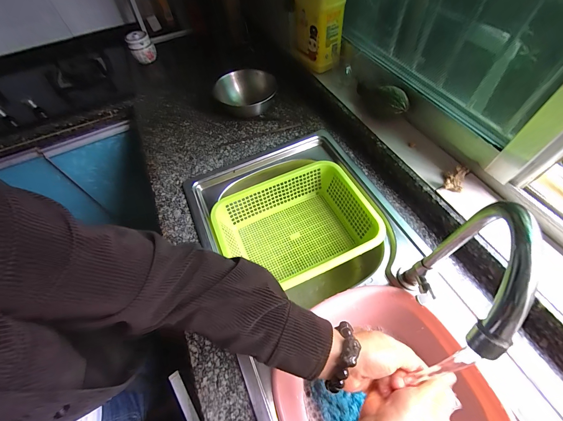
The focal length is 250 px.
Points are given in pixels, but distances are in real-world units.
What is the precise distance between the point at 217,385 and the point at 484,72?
2.760 feet

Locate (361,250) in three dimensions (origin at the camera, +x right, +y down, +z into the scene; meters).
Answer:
(0.162, 0.080, 0.506)

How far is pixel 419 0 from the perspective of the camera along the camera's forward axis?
672 millimetres

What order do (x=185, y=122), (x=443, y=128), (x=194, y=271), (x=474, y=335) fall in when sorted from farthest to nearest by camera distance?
1. (x=185, y=122)
2. (x=443, y=128)
3. (x=194, y=271)
4. (x=474, y=335)

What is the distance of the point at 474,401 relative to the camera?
401 millimetres

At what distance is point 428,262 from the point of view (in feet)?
1.288

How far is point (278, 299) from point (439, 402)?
0.702 feet

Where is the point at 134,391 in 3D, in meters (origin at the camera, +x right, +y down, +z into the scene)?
(-0.268, 0.332, 0.460)

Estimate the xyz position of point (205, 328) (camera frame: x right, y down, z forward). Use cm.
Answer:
(-8.5, 13.2, 28.1)

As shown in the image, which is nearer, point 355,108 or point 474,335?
point 474,335

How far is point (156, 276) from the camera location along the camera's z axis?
0.257 metres

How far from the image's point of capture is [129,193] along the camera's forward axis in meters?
1.059

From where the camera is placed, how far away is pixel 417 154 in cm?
57.9

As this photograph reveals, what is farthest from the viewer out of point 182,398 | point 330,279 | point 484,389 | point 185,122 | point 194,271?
point 185,122

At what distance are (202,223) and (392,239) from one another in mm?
411

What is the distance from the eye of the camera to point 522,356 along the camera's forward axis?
1.266 ft

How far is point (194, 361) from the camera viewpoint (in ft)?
1.369

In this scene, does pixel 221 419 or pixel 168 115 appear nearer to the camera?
pixel 221 419

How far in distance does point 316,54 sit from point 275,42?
58.4 centimetres

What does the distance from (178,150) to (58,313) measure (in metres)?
0.567

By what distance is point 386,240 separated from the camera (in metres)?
0.524

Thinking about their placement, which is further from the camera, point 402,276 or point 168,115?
point 168,115

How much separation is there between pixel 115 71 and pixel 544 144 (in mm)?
1419
